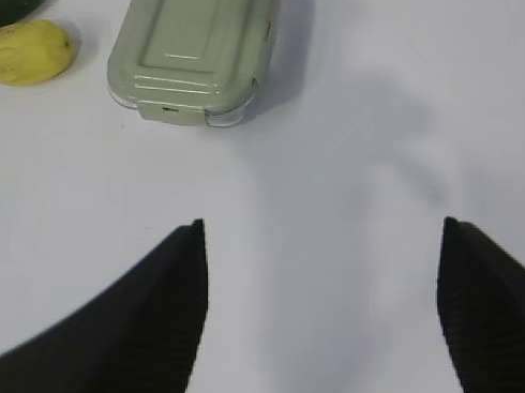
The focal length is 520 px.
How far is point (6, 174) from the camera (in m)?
0.384
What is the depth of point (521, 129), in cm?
39.5
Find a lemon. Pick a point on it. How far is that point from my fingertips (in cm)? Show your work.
Where the fingertips would meet: pixel (322, 256), depth ≈ 12.1 cm
Lemon: pixel (23, 54), depth ≈ 38.9 cm
Forward = object depth − fingertip depth = 38.9 − 12.1 = 26.8 cm
Right of the fingertips ≈ -22.2 cm
Down from the fingertips ≈ -9.3 cm
Straight-line distance = √(forward² + right² + down²) = √(26.8² + (-22.2)² + (-9.3)²) = 36.0 cm
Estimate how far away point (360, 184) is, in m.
0.376
